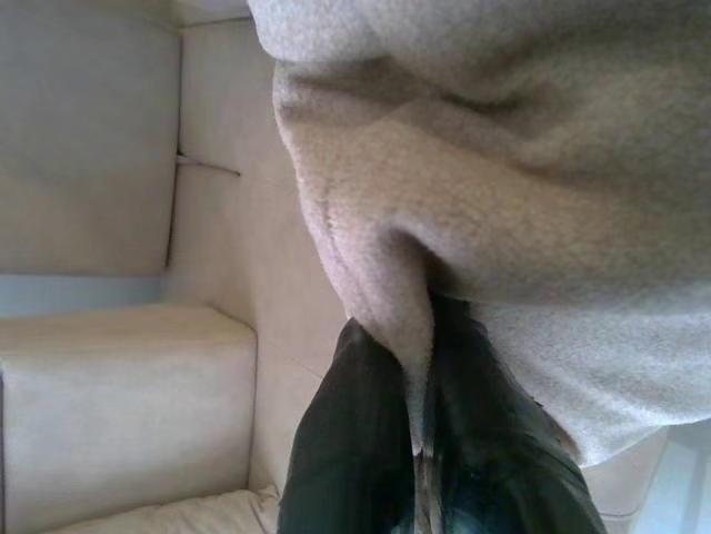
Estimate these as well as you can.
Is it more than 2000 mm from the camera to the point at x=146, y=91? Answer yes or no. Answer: No
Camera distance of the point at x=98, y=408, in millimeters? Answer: Estimated at 779 mm.
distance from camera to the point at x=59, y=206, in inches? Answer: 35.5 in, roughly.
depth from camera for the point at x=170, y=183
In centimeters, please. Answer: About 101.1 cm.
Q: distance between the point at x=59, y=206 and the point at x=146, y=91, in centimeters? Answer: Roughly 29.1 cm.
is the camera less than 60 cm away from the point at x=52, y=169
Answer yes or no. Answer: No
